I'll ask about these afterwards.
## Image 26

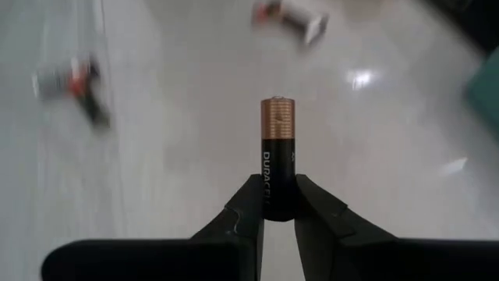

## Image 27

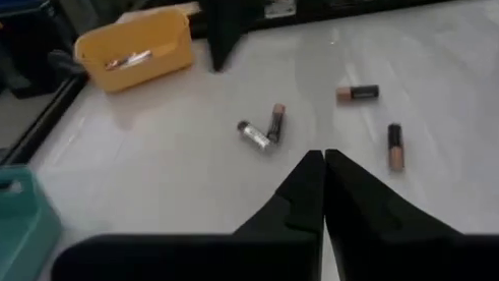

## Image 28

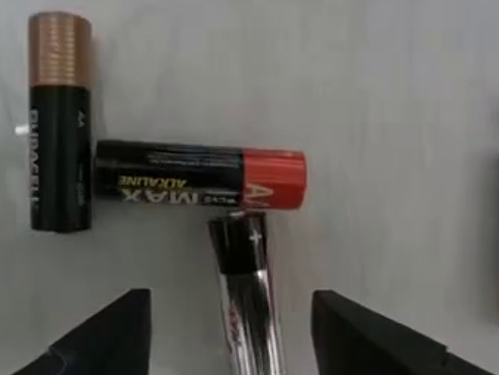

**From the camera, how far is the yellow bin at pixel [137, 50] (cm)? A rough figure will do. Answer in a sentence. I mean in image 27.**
The distance between the camera and the yellow bin at pixel [137, 50] comes out to 52 cm.

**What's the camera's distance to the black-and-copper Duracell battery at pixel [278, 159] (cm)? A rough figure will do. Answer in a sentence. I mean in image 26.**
From where the picture was taken, the black-and-copper Duracell battery at pixel [278, 159] is about 9 cm away.

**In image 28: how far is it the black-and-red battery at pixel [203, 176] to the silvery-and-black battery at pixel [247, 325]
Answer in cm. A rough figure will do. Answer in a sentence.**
The segment joining the black-and-red battery at pixel [203, 176] and the silvery-and-black battery at pixel [247, 325] has a length of 4 cm.

